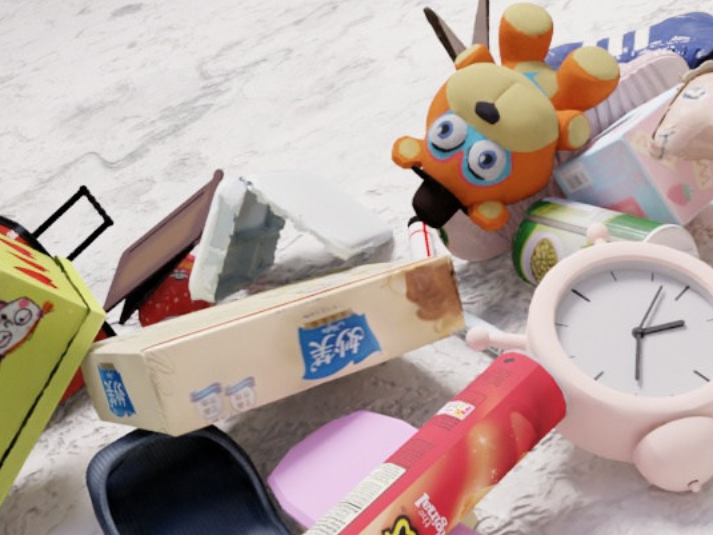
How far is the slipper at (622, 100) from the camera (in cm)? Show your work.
Edge pixels: (454, 257), (678, 57)
Real span across the line of sight ~ 23.6 cm
Apparent span = sqrt((678 - 454)**2 + (257 - 57)**2) = 300 px
Focal length ~ 1220 px
Depth = focal length * real span / apparent span = 1220 * 23.6 / 300 = 96.0 cm
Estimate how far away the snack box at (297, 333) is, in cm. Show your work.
Edge pixels: (91, 401), (457, 285)
Real span across the line of sight ~ 24.9 cm
Apparent span = sqrt((457 - 91)**2 + (401 - 285)**2) = 384 px
Depth = focal length * real span / apparent span = 1220 * 24.9 / 384 = 79.1 cm
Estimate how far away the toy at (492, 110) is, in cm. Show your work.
Edge pixels: (538, 5), (483, 230)
Real span across the line of sight ~ 16.4 cm
Apparent span = sqrt((538 - 483)**2 + (230 - 5)**2) = 232 px
Depth = focal length * real span / apparent span = 1220 * 16.4 / 232 = 86.2 cm
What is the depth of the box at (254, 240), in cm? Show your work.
Edge pixels: (188, 285), (392, 232)
Real span across the line of sight ~ 16.1 cm
Apparent span = sqrt((392 - 188)**2 + (285 - 232)**2) = 211 px
Depth = focal length * real span / apparent span = 1220 * 16.1 / 211 = 93.1 cm
